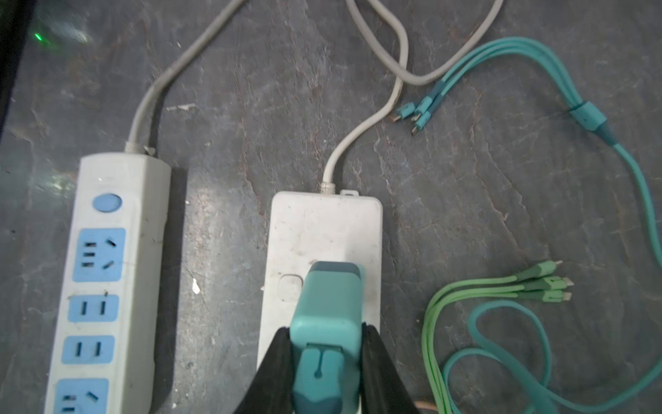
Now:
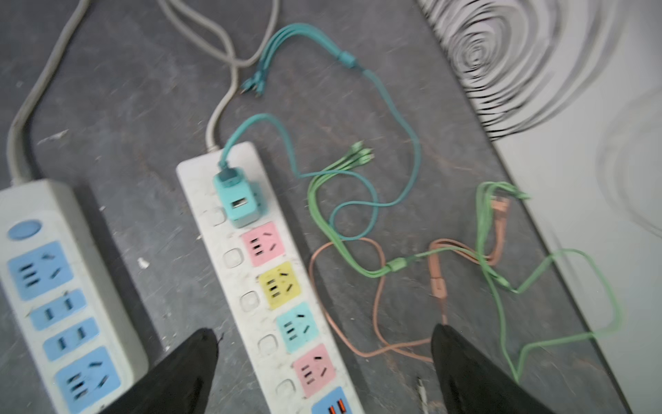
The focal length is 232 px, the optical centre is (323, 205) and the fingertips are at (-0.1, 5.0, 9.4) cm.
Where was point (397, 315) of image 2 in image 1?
out of view
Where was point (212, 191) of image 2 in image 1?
[301, 250]
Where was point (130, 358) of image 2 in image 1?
[124, 409]
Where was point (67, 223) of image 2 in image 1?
[141, 213]
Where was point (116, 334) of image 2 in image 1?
[124, 371]
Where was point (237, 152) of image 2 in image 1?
[357, 211]
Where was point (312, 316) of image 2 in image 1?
out of view
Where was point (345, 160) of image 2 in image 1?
[515, 282]
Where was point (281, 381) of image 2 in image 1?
out of view
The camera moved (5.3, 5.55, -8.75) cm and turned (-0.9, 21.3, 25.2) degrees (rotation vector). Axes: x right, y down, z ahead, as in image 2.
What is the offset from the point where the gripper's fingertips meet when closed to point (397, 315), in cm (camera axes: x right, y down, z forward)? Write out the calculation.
Match in image 1: out of view, so can't triangulate
Estimated depth ≈ 29.2 cm
Right of the camera ≈ 9.3 cm
Down from the camera ≈ 13.1 cm
Offset = (right, down, depth) − fingertips = (9.3, 13.1, 29.2) − (-0.1, 5.0, 9.4) = (9.4, 8.1, 19.8) cm
Between the fingers? no
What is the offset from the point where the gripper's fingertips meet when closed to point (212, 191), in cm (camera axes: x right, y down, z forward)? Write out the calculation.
Match in image 1: (301, 250)
Lens distortion: small
Corrected for the turn = (301, 250) rotated by (0.9, -21.3, -25.2) degrees = (233, 276)
Shift in y = 276 − 191 = 85 px
Pixels from centre = 276 − 205 = 71 px
Depth = (focal length × move down − pixels from centre × move ahead) ÷ shift = (232 × 5.55 − 71 × (-8.75)) ÷ 85 = (1287.6 − (-621.25)) ÷ 85 = 1908.85 ÷ 85 = 22.5 cm
Right of the camera ≈ -10.7 cm
Down from the camera ≈ -1.2 cm
Offset = (right, down, depth) − fingertips = (-10.7, -1.2, 22.5) − (-0.1, 5.0, 9.4) = (-10.6, -6.2, 13.1) cm
Between the fingers? no
